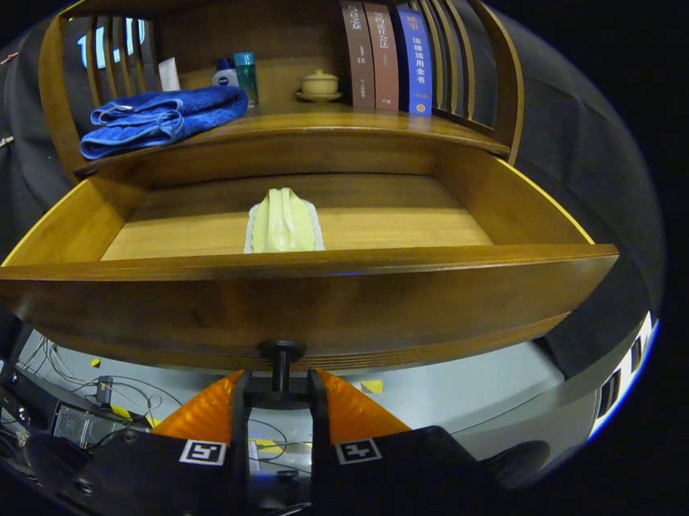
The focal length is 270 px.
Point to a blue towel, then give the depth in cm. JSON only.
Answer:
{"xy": [158, 119], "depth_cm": 18.5}

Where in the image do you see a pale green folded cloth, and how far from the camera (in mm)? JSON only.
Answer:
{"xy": [283, 221], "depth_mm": 204}

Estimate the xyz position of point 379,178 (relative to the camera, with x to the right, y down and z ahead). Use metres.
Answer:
(0.058, -0.136, 0.387)

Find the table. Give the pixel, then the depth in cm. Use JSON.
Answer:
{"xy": [325, 124], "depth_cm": 22.9}

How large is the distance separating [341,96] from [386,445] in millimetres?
535

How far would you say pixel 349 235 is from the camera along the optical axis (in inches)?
11.02

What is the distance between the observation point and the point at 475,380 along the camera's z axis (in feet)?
2.241

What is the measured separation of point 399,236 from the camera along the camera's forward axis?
0.287 m

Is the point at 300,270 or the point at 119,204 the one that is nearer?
the point at 300,270

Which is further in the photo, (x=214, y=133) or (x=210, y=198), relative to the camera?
(x=210, y=198)

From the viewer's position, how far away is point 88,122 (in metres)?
0.172

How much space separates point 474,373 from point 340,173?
30.40 inches

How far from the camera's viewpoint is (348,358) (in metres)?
0.140

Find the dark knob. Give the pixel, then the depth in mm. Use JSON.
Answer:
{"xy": [281, 354], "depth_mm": 120}

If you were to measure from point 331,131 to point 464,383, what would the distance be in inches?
32.58

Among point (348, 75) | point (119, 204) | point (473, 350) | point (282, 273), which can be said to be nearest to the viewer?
point (282, 273)

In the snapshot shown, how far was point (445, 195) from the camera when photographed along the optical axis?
0.369m

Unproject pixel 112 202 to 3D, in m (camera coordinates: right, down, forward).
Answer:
(-0.297, -0.092, 0.244)

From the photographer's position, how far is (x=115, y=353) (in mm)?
117

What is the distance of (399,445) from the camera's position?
6.5 cm

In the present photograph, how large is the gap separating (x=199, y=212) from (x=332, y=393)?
0.296m
